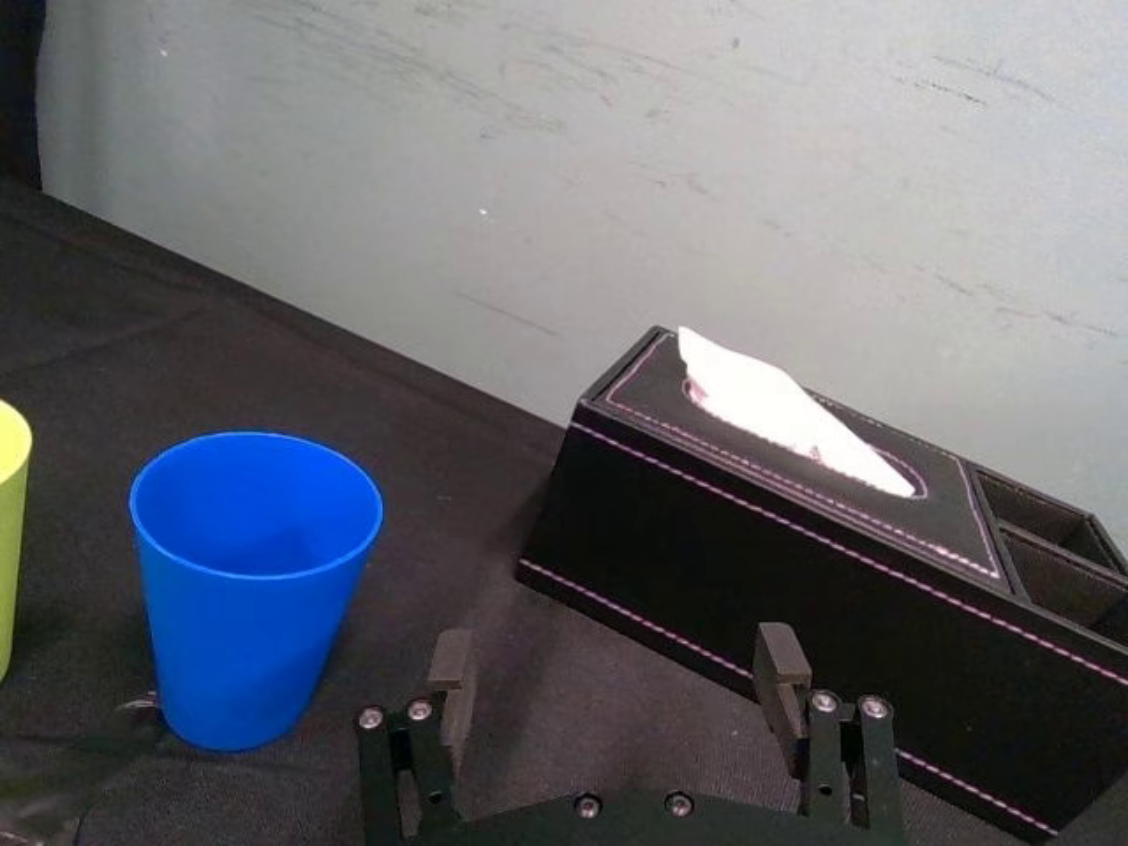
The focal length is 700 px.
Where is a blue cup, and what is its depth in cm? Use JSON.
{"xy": [254, 584], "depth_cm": 16.6}
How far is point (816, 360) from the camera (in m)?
0.636
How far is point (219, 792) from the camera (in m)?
0.199
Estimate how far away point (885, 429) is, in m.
0.347
